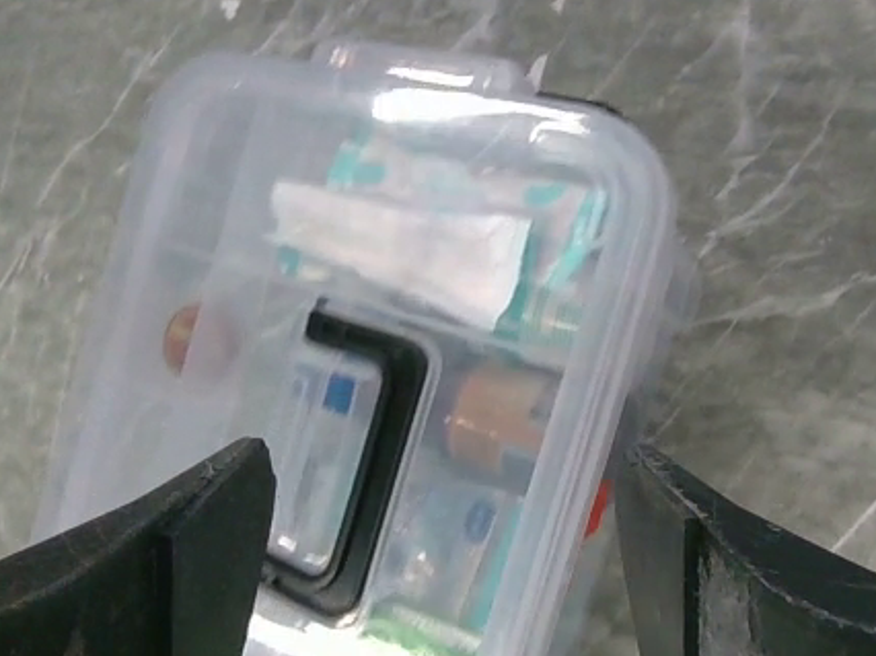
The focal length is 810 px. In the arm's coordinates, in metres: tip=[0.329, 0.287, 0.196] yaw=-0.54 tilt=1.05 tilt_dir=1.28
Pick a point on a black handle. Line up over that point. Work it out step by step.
Black handle: pixel (332, 591)
Going straight down, the gripper lands at: (553, 450)
Gap right in the image ≈ -0.060 m
Gap up in the image ≈ -0.037 m
Image right, in the arm's axes = (cos(yaw), sin(yaw)) = (cos(-0.54), sin(-0.54)) = (0.858, -0.514)
Image up, in the arm's axes = (-sin(yaw), cos(yaw)) = (0.514, 0.858)
Move = gap right × image right + gap up × image up = -0.060 × (0.858, -0.514) + (-0.037) × (0.514, 0.858) = (-0.070, -0.001) m
Target = tip + move = (0.329, 0.287) + (-0.070, -0.001) = (0.259, 0.286) m
Distance to move = √((-0.070)² + (-0.001)²) = 0.070 m
Lined up already (within 0.02 m)? 0.070 ≥ 0.02, so no
